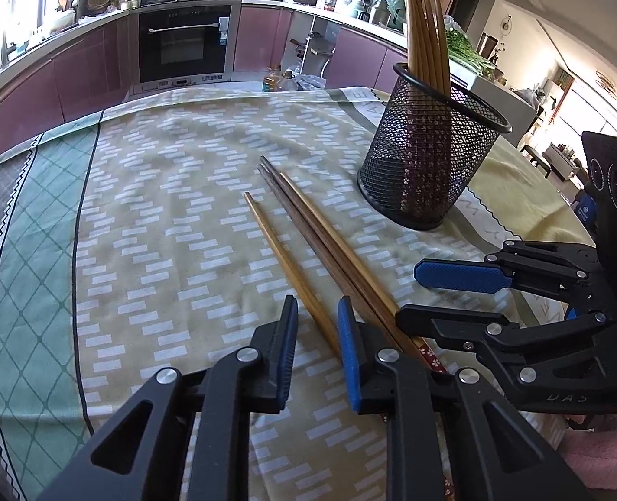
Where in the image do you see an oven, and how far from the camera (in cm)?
[183,44], 142.2 cm

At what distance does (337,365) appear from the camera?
11.5 centimetres

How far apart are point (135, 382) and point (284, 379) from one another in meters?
0.071

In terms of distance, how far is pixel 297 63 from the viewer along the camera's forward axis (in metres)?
1.518

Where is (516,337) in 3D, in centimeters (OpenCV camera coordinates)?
(8.2, 3.6, 7.8)

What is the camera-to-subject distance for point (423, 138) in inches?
5.32

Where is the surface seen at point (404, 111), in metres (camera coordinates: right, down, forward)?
(0.057, -0.082, 0.135)

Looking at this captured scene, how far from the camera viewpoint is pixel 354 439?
0.095 metres

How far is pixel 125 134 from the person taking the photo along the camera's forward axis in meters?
0.179

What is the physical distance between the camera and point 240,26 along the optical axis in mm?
1469

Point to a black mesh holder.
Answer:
(426, 160)

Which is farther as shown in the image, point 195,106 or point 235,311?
point 195,106

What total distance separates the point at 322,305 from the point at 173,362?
77 mm

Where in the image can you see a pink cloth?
(608,442)

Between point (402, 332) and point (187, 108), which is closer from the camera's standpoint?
point (402, 332)

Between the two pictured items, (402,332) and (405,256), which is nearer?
(402,332)

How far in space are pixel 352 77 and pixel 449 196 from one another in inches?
45.32

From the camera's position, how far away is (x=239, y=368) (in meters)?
0.073

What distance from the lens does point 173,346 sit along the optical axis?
4.08 inches

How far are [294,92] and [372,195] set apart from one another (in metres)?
0.192
